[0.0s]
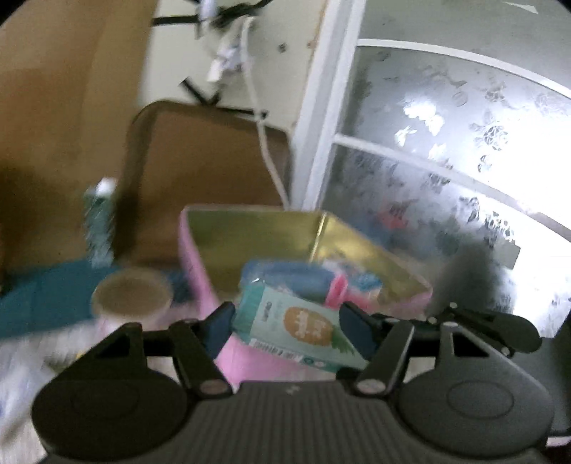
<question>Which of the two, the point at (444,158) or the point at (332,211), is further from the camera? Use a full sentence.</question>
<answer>Given the point at (444,158) and the point at (332,211), the farther one from the lens is the point at (332,211).</answer>
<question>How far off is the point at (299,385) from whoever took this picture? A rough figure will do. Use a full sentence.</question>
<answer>From the look of it, the point at (299,385) is 6 centimetres from the camera.</answer>
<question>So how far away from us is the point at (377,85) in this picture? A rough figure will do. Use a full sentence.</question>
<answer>Measured from the camera, the point at (377,85) is 52 centimetres away.</answer>
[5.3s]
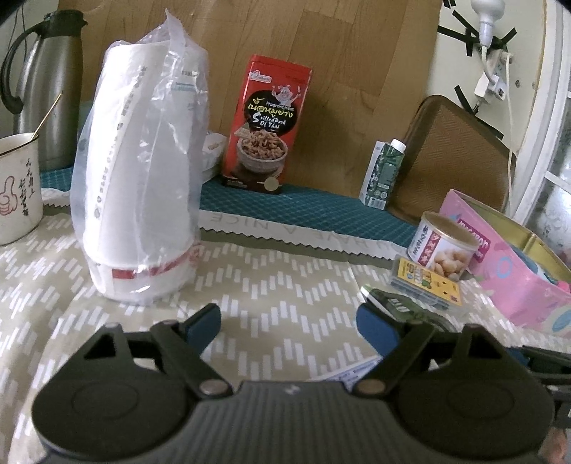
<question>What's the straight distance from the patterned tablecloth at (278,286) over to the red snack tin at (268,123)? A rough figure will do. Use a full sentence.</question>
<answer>The vector from the patterned tablecloth at (278,286) to the red snack tin at (268,123) has a length of 23 centimetres.</answer>
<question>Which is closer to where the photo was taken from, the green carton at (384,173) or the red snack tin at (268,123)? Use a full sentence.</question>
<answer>Of the green carton at (384,173) and the red snack tin at (268,123), the shallower in depth is the red snack tin.</answer>
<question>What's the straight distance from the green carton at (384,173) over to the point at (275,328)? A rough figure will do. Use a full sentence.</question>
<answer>A straight line from the green carton at (384,173) to the point at (275,328) would be 37 centimetres long.</answer>
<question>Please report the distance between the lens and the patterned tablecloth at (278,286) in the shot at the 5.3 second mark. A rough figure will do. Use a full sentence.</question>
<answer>The distance from the camera to the patterned tablecloth at (278,286) in the shot at the 5.3 second mark is 20 centimetres.</answer>
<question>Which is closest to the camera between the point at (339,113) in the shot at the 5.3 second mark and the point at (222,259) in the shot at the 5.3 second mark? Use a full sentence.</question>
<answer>Weighing the point at (339,113) in the shot at the 5.3 second mark against the point at (222,259) in the shot at the 5.3 second mark for camera distance, the nearer is the point at (222,259) in the shot at the 5.3 second mark.</answer>
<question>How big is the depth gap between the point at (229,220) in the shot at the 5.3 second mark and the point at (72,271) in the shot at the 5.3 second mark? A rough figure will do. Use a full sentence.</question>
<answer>The front-to-back separation from the point at (72,271) in the shot at the 5.3 second mark back to the point at (229,220) in the shot at the 5.3 second mark is 13 centimetres.</answer>
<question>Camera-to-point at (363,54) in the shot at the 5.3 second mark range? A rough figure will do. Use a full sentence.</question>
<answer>The camera sees the point at (363,54) in the shot at the 5.3 second mark at a depth of 37 centimetres.</answer>
